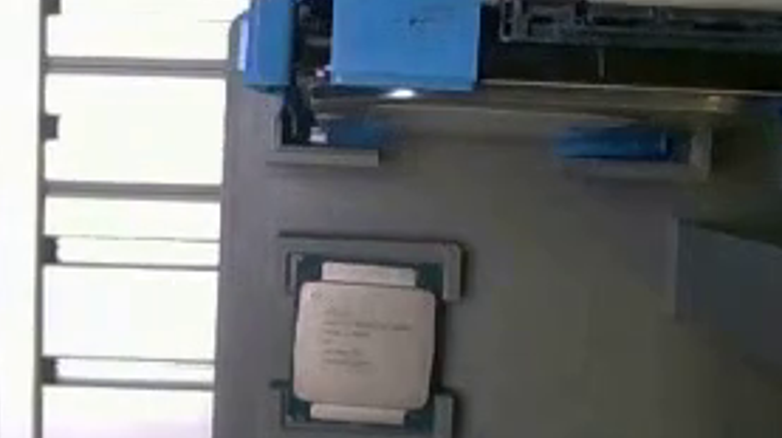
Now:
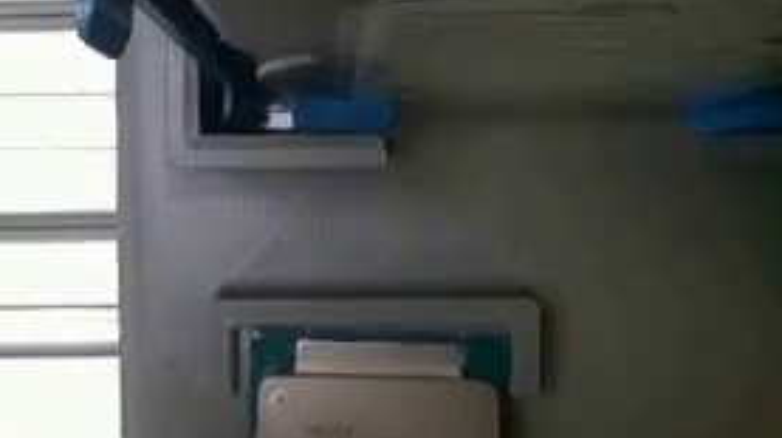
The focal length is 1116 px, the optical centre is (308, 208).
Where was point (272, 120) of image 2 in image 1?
[314, 136]
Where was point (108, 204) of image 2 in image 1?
[217, 181]
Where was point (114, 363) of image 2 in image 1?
[215, 275]
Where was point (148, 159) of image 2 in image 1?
[243, 156]
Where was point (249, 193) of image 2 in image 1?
[301, 177]
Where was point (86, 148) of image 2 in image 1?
[203, 146]
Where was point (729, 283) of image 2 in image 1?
[574, 242]
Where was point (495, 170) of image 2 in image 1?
[441, 171]
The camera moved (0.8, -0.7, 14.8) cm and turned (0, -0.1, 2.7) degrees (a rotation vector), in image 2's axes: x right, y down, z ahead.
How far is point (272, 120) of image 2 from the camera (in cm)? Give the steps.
In image 1: (314, 136)
Lens distortion: small
Corrected for the turn = (314, 136) rotated by (0, 0.1, -2.7) degrees = (313, 136)
Shift in x = 313 - 272 = 41 px
Pixels from centre = 313 - 308 = 5 px
Depth = (focal length × move right - pixels from centre × move ahead) / shift = (1116 × 0.8 - 5 × 14.8) / 41 = (892.8 - 74) / 41 = 818.8 / 41 = 20.0 cm
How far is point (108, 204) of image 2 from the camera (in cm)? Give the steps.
In image 1: (217, 181)
Lens distortion: small
Corrected for the turn = (217, 181) rotated by (0, 0.1, -2.7) degrees = (218, 185)
Shift in x = 218 - 108 = 110 px
Pixels from centre = 218 - 308 = -90 px
Depth = (focal length × move right - pixels from centre × move ahead) / shift = (1116 × 0.8 - (-90) × 14.8) / 110 = (892.8 - (-1332)) / 110 = 2224.8 / 110 = 20.2 cm
